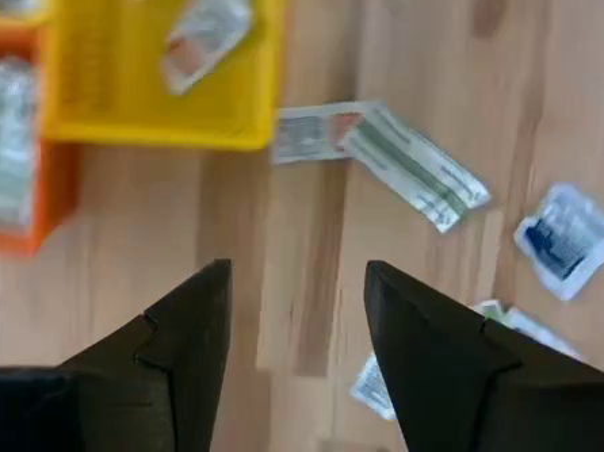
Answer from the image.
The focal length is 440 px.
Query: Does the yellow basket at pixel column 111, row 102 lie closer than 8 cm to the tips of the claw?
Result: no
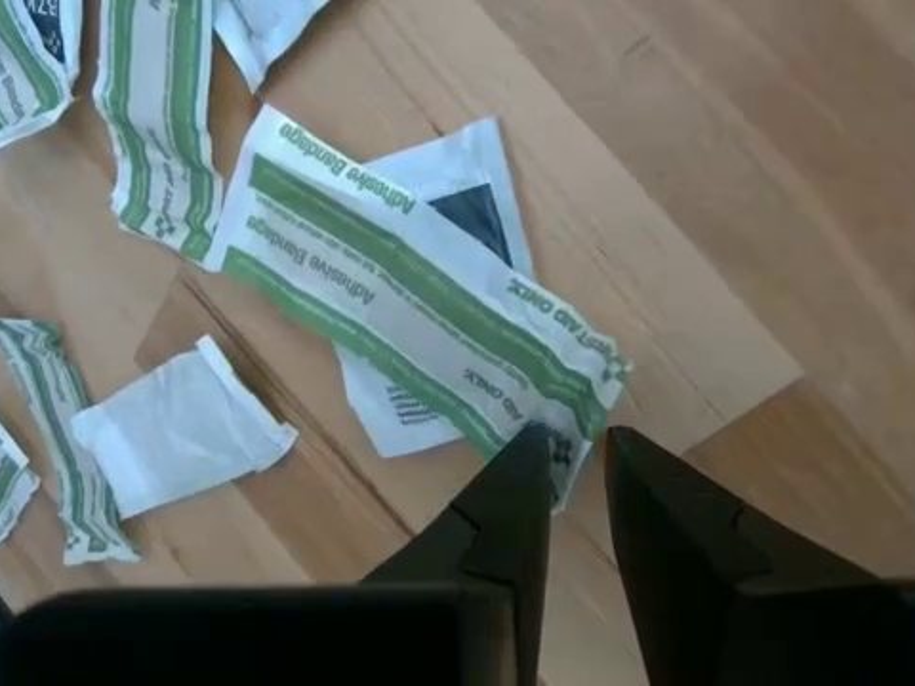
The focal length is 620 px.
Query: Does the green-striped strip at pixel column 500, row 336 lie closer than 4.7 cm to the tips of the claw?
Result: yes
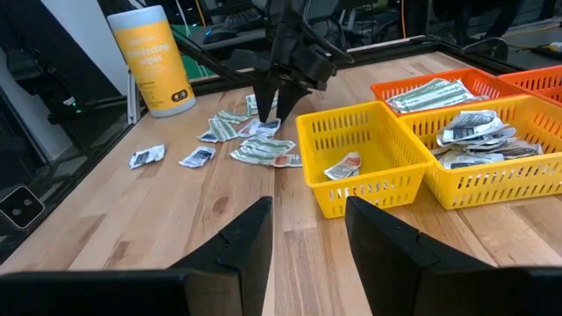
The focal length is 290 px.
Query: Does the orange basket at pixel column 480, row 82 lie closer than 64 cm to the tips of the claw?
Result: yes
